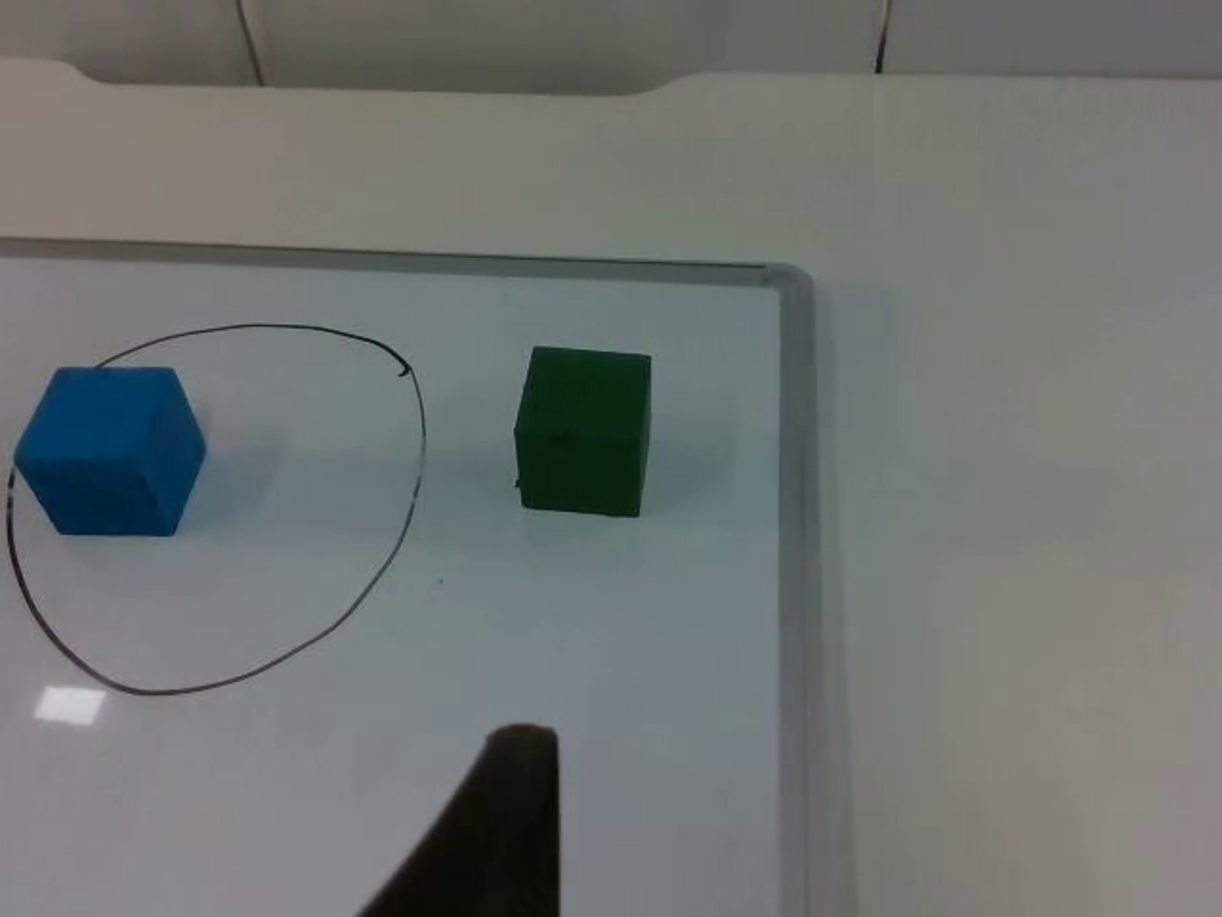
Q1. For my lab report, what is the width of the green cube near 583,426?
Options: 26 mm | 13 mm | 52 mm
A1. 52 mm

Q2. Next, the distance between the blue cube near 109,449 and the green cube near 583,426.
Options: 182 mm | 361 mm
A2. 182 mm

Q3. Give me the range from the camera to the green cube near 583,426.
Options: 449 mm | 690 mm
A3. 449 mm

